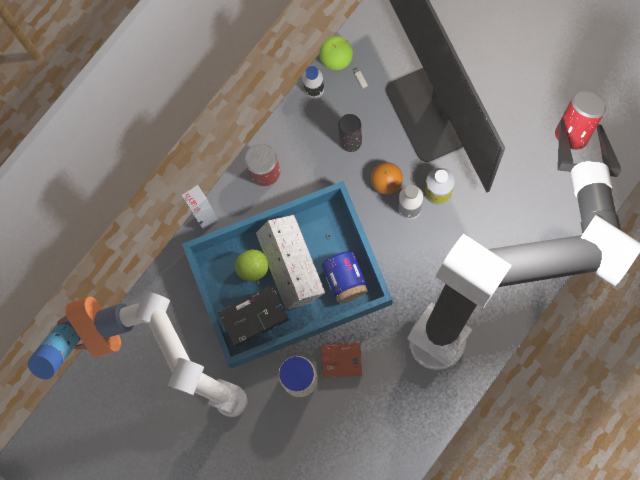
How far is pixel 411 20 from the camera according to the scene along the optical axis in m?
2.559

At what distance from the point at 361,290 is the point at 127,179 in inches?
38.14

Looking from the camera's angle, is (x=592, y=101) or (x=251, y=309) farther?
(x=251, y=309)

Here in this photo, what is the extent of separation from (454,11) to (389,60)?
0.204 meters

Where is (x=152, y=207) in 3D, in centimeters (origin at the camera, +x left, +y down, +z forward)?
(49.3, -9.6, 340.1)

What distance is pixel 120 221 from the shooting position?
3.396 meters

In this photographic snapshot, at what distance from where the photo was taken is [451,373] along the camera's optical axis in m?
2.639

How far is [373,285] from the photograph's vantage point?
2.690 metres

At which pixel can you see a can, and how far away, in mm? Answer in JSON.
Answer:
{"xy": [350, 132], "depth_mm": 2638}

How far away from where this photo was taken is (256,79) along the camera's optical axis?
11.402 ft

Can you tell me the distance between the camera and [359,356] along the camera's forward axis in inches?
103.48

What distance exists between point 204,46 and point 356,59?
53.1 cm

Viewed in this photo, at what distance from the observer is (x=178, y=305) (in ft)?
8.872

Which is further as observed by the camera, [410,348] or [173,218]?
[173,218]

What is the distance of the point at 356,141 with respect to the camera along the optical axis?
8.845 ft

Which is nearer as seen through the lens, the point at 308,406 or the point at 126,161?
the point at 308,406

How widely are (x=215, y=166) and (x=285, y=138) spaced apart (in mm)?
677

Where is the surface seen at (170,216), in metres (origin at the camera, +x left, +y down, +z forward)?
(0.439, -0.069, 3.392)
